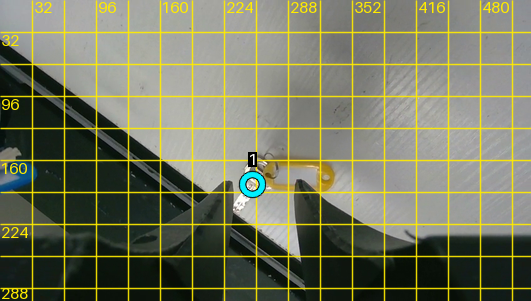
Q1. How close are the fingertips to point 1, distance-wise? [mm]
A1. 53 millimeters

